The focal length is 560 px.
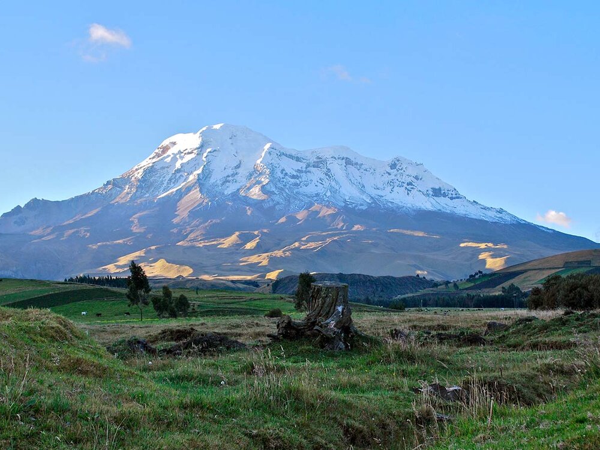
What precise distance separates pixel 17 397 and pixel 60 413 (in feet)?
2.52

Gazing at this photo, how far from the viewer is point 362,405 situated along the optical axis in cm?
1264

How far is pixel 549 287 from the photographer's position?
46949 mm

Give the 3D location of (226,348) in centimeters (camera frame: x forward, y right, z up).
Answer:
(2239, -293, -494)

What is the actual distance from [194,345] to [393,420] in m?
11.9

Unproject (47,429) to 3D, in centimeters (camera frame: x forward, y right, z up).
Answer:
(881, -398, -322)

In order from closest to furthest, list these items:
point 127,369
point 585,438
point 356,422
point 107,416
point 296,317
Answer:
point 585,438 → point 107,416 → point 356,422 → point 127,369 → point 296,317

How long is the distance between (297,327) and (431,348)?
17.4ft

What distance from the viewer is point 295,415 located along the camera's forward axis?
11522mm

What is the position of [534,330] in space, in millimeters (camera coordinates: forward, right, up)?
(24911, 10273, -4618)

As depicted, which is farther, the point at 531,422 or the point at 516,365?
the point at 516,365

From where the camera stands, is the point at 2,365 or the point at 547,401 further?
the point at 547,401

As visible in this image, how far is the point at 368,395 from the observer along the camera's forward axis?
13.8 m

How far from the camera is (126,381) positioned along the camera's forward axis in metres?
12.7

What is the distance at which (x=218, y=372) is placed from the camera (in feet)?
53.3

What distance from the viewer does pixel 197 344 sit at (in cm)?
2304

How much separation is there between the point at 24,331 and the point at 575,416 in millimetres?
12712

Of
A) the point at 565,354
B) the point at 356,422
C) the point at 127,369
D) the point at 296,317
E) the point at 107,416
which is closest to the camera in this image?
the point at 107,416

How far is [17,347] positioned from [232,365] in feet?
23.3

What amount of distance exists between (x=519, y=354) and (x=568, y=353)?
162 centimetres

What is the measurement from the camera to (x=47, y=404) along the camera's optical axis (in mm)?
9386

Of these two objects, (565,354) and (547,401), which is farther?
(565,354)

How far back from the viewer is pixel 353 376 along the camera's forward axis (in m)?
16.0
